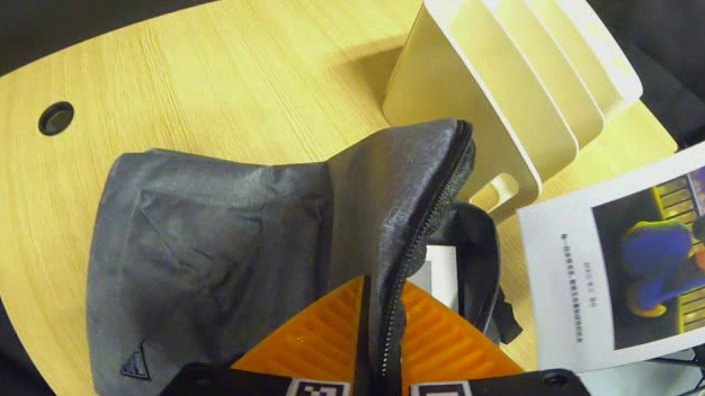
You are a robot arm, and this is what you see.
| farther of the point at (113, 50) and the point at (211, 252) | The point at (113, 50). |
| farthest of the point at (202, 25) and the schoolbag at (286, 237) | The point at (202, 25). |
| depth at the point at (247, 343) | 29.1 centimeters. |
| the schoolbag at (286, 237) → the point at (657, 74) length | 131.7 centimeters. |
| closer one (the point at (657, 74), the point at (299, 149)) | The point at (299, 149). |
